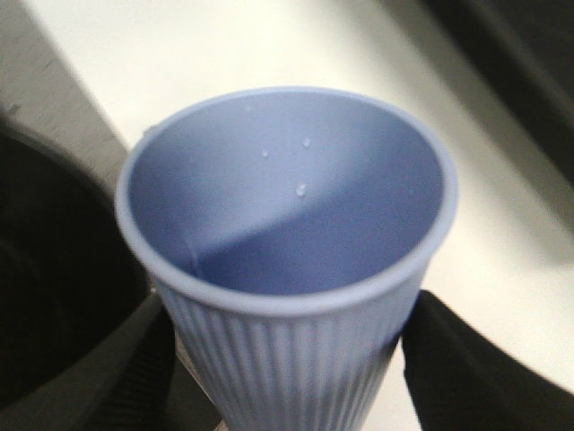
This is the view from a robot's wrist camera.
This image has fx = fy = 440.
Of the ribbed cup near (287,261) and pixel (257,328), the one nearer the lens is pixel (257,328).
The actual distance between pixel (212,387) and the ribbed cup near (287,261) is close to 3.7 in.
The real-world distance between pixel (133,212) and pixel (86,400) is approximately 1.8 in.
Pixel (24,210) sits 9.8 in from the camera.
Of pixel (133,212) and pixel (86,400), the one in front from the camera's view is pixel (86,400).
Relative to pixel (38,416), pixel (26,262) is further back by 7.4 in.
